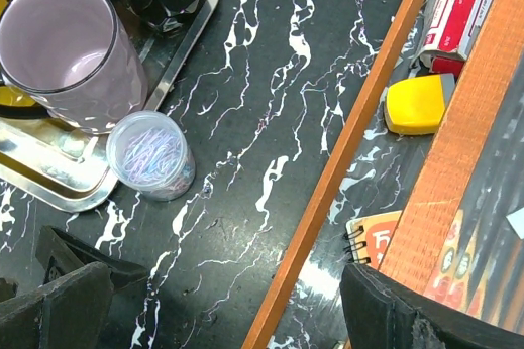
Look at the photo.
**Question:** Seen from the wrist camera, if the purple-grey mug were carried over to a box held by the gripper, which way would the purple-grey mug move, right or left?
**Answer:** Right

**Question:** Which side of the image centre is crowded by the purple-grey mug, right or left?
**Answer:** Left

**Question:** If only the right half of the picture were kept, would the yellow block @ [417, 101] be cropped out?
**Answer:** No

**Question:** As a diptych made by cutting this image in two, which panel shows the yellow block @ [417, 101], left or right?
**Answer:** Right

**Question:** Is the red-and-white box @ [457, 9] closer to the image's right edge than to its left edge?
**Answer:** Yes

